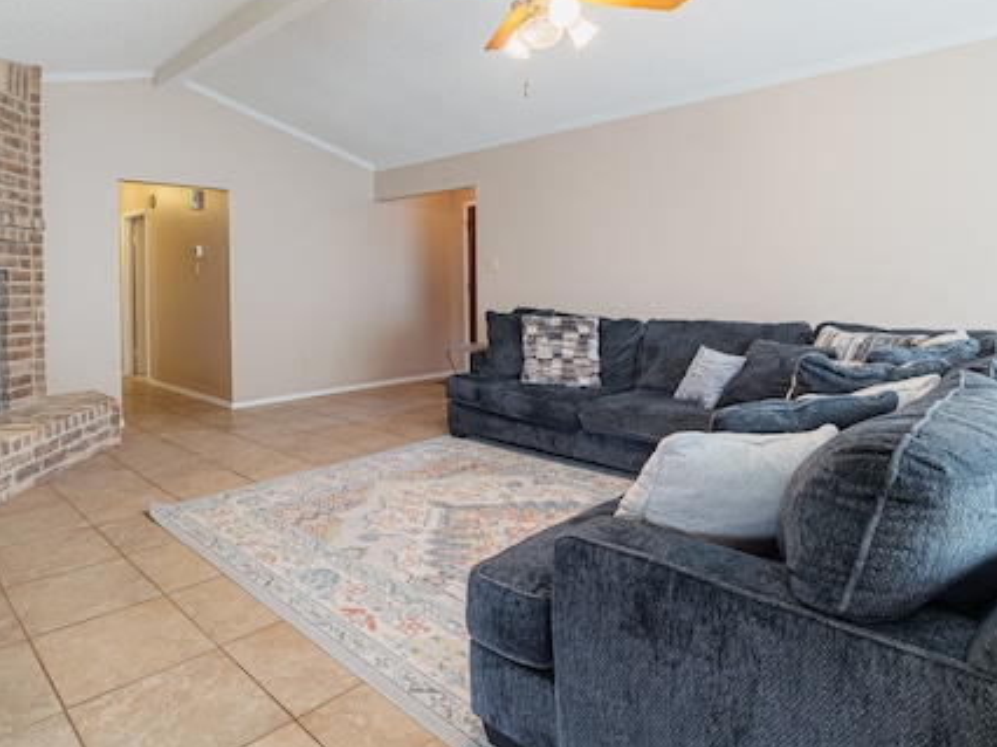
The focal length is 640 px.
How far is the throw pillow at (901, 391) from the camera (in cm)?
171.1
